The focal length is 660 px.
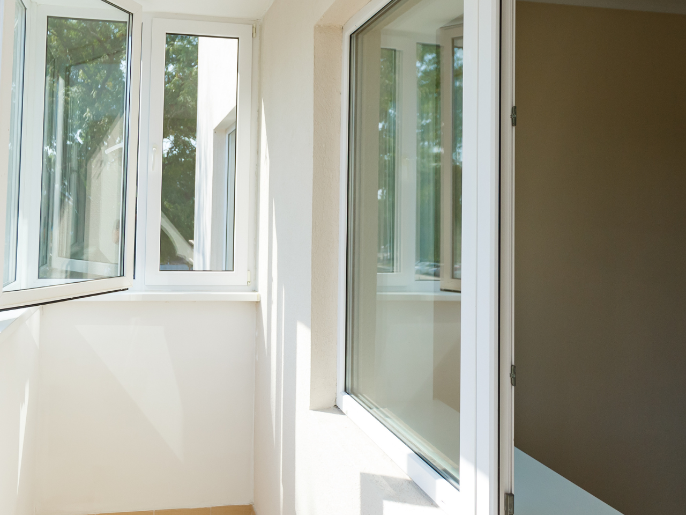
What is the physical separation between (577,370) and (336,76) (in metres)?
1.89

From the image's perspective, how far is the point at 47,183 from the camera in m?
2.59

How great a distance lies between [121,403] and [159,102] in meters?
1.63

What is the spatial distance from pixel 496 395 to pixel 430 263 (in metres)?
0.42

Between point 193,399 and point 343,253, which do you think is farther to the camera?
point 193,399

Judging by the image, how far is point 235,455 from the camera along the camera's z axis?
3.62 meters

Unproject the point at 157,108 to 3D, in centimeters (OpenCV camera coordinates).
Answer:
(-103, -83, 352)

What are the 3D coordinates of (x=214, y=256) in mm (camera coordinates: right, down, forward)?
(-734, -11, 3694)

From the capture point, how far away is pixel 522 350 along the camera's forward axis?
132 inches

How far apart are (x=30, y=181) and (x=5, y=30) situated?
602 mm

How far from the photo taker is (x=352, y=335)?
2.47 metres

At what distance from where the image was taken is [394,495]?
1.85m

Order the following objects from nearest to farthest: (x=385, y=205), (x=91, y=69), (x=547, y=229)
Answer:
(x=385, y=205) → (x=91, y=69) → (x=547, y=229)

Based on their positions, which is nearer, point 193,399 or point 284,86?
point 284,86

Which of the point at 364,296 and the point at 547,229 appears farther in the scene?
the point at 547,229

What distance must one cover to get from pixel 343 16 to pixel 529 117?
129 centimetres

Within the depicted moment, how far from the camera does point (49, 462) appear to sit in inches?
129

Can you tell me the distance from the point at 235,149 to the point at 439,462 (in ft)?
7.67

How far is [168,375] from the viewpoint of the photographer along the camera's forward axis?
3.45m

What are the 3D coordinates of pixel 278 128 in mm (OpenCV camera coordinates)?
(-308, -609, 3069)

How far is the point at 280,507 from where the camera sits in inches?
118

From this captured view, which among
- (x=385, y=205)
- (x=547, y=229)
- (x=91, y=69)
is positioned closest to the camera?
(x=385, y=205)

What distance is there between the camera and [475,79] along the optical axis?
156 centimetres
